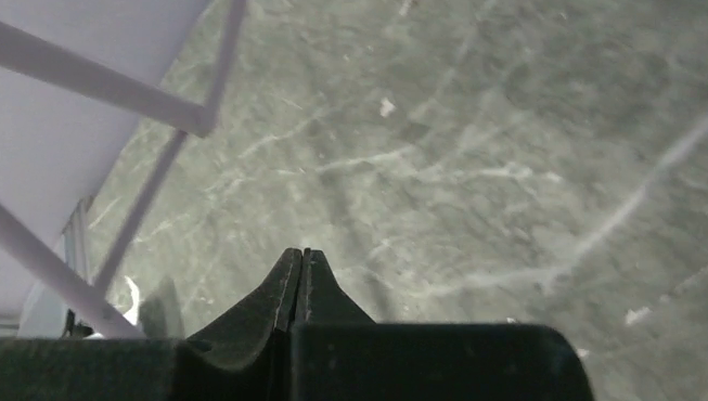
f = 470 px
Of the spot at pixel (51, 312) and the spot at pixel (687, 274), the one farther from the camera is the spot at pixel (51, 312).
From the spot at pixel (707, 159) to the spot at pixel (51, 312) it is 30.1 inches.
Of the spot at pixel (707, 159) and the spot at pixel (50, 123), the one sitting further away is the spot at pixel (50, 123).
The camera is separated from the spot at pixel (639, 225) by 7.9 inches.
